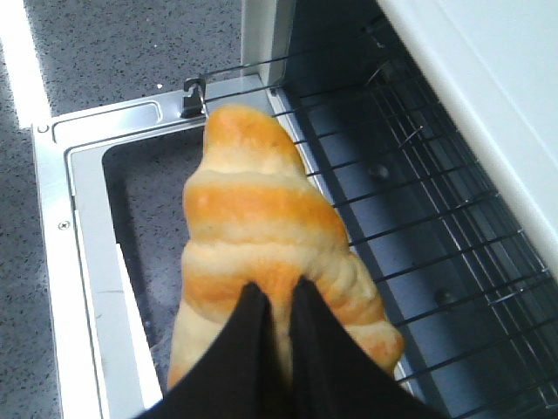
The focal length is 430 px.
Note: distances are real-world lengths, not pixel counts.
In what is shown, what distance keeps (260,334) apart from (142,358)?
0.568 ft

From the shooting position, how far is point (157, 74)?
0.36 m

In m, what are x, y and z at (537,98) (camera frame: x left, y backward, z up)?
(-0.067, -0.114, 0.027)

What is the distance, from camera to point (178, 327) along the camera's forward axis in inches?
4.63

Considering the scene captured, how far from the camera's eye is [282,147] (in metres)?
0.14

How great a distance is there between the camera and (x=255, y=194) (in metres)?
0.12

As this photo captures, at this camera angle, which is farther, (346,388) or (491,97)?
(491,97)

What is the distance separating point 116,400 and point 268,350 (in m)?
0.16

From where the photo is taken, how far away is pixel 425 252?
0.29m

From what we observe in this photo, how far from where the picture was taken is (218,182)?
0.13 metres

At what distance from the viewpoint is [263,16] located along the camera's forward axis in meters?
0.27

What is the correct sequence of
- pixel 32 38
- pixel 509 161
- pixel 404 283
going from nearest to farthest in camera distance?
pixel 509 161
pixel 404 283
pixel 32 38

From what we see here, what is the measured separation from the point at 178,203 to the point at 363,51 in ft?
0.57

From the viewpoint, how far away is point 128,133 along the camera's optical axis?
0.29 m

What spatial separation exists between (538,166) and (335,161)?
0.21 metres

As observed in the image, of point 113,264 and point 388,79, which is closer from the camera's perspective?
point 113,264

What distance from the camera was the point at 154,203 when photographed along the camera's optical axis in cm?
30.7

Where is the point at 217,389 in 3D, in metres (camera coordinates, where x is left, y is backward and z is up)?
(0.010, -0.068, -0.030)

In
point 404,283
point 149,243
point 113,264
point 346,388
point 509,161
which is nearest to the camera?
point 346,388

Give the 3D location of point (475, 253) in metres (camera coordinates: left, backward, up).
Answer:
(-0.128, -0.285, -0.035)

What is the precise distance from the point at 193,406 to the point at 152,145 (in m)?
0.26

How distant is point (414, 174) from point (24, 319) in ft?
0.91

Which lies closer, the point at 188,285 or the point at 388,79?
the point at 188,285
